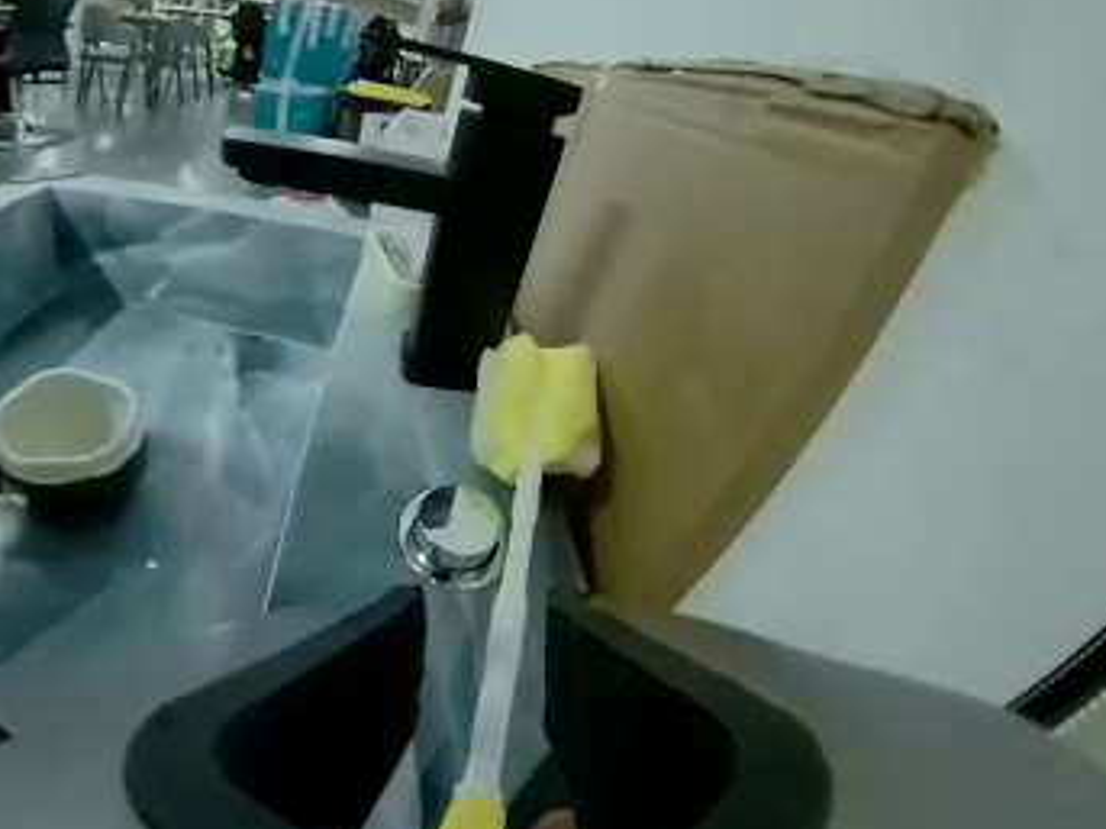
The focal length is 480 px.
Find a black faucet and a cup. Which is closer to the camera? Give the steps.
Black faucet: at (491, 188), depth ≈ 22.2 cm
Cup: at (59, 440), depth ≈ 25.9 cm
Compare the depths: 22.2 < 25.9
Closer: black faucet
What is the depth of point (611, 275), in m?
0.268
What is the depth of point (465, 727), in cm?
12.9
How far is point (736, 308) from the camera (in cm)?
16.3
